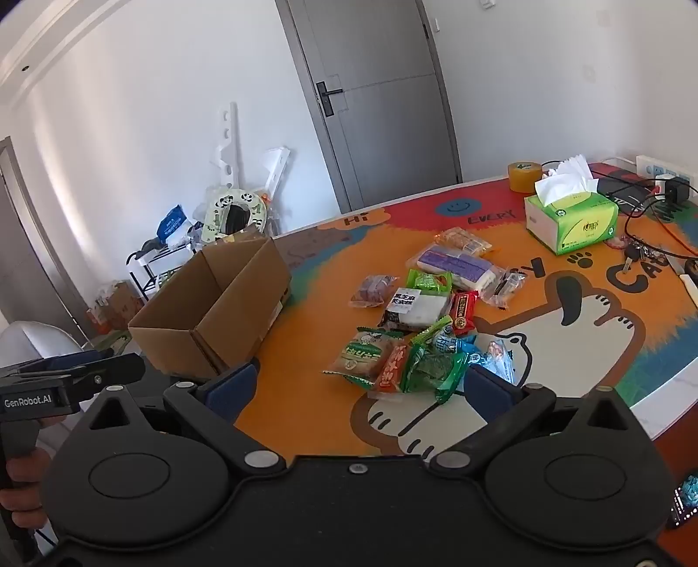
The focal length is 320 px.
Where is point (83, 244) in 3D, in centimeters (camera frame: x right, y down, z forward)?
(-229.6, -36.1, 199.3)

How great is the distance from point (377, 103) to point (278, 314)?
5.869 ft

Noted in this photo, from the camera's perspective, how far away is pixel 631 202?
47.0cm

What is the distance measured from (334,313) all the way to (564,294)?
304mm

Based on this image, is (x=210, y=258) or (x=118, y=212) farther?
(x=118, y=212)

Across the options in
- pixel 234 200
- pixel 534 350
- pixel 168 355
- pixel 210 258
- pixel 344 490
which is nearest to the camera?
pixel 344 490

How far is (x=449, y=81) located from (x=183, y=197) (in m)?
1.877

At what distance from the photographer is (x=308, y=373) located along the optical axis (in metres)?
0.362

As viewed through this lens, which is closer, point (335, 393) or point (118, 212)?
point (335, 393)

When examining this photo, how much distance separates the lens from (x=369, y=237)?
0.608m

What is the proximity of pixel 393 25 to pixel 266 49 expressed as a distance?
2.583 ft

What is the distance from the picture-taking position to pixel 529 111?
39.88 inches

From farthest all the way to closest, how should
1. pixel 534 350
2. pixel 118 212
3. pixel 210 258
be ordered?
pixel 118 212
pixel 210 258
pixel 534 350

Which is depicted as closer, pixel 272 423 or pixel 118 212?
pixel 272 423

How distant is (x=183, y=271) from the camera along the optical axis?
18.51 inches

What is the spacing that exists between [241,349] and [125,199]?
89.77 inches

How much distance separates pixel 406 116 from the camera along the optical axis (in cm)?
185.1

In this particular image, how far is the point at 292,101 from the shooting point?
1.729m

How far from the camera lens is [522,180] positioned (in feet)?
1.960

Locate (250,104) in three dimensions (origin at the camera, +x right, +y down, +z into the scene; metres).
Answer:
(-0.658, -1.127, 1.699)

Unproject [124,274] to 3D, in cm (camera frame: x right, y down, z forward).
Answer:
(-191.9, -11.5, 218.9)

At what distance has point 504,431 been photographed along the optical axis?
6.4 cm

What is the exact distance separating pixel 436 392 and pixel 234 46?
2.130 m
